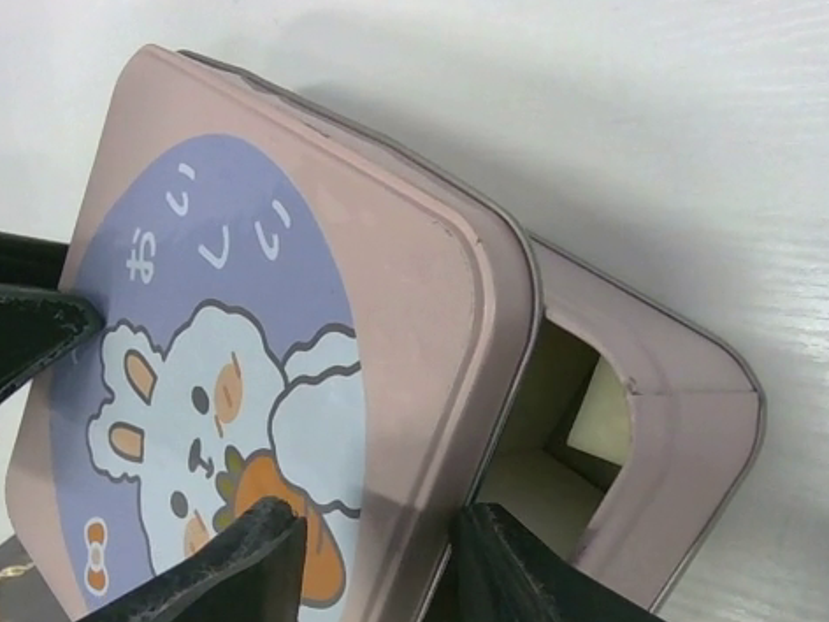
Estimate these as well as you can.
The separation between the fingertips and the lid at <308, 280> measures 51 millimeters.
